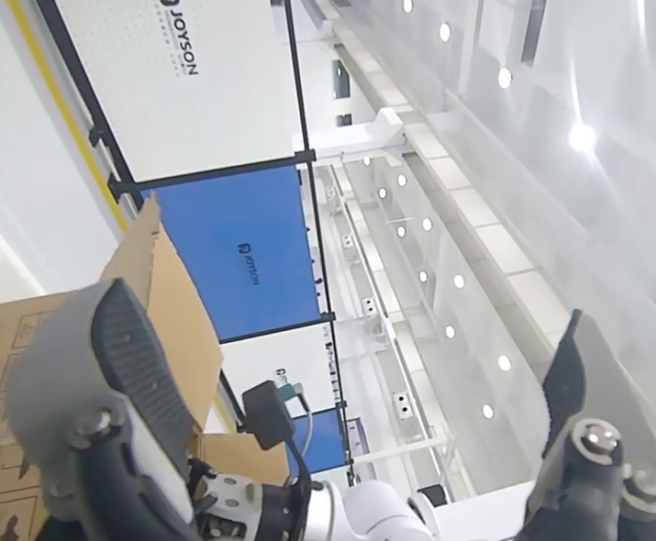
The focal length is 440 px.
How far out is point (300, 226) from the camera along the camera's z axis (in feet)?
9.593

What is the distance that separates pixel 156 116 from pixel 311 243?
3.990ft

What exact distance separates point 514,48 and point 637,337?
13.159 ft

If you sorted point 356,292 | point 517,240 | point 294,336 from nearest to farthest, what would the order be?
point 294,336
point 517,240
point 356,292

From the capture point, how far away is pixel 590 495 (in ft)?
0.226

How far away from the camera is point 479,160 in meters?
6.734

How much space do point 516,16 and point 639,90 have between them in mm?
2059

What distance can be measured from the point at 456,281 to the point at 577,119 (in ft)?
9.706

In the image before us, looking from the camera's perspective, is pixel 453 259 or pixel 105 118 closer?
pixel 105 118

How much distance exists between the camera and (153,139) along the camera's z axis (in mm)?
2433

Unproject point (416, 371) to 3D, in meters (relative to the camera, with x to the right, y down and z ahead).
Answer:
(1.507, 1.729, 7.330)

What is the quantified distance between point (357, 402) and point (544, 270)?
3.471m

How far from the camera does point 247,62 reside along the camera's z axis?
2.264 meters

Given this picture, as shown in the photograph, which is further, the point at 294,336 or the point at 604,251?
the point at 604,251

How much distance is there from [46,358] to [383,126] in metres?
8.089

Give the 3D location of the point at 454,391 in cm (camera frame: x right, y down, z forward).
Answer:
(205.0, 195.4, 690.1)

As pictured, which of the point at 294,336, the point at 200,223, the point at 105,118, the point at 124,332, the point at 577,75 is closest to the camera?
the point at 124,332

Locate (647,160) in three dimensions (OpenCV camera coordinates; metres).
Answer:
(3.358, -1.163, 4.409)

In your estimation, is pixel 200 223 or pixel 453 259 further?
pixel 453 259

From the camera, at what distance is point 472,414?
21.631 ft

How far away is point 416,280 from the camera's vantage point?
809.5 centimetres

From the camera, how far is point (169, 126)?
2.404 meters

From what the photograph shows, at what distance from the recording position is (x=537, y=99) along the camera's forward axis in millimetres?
5677
